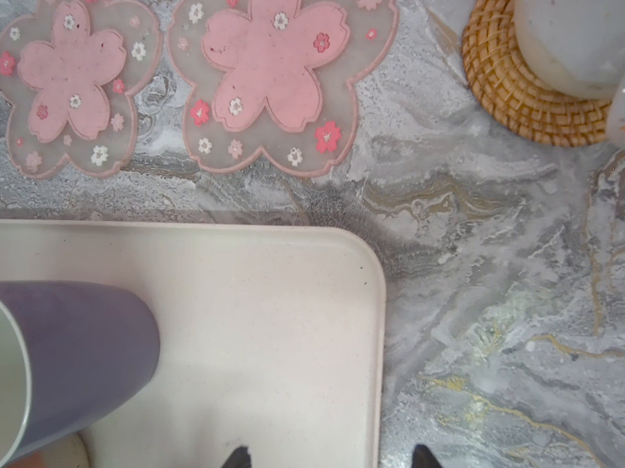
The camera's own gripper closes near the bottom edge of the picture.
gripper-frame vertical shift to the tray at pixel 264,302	23 mm down.
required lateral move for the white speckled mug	Right.
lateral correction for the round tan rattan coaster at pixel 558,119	Right.
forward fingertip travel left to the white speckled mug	79 mm.
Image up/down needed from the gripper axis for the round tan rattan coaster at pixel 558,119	Up.
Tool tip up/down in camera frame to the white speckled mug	Up.
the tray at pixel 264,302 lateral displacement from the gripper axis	38 mm left.
